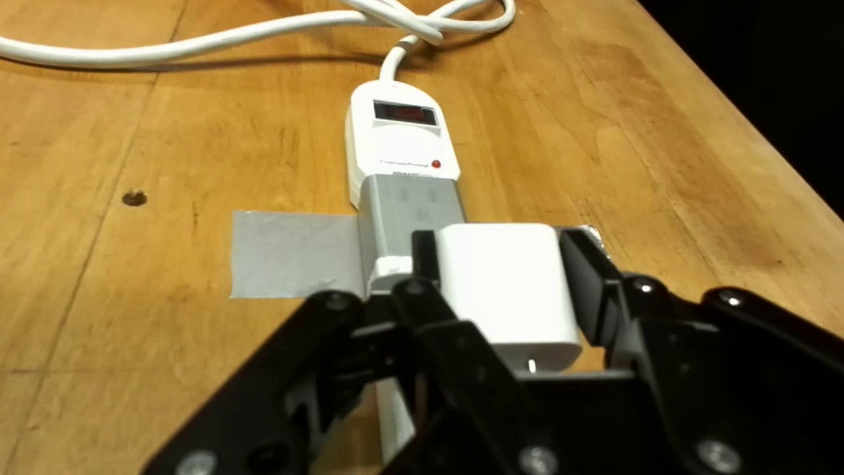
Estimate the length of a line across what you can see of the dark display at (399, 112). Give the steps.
Actual span ≈ 3.1 cm
Endpoints: (374, 109), (434, 117)
Span in the image = √((434 − 374)² + (117 − 109)²) = 61 px
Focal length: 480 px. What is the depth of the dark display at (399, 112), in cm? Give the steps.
Depth = focal length × actual span / span in the image = 480 × 3.1 / 61 = 24.4 cm
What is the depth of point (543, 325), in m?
0.14
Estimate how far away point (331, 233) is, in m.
0.22
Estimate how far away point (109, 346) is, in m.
0.17
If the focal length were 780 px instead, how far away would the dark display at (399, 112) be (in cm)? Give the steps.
Depth = focal length × actual span / span in the image = 780 × 3.1 / 61 = 39.6 cm
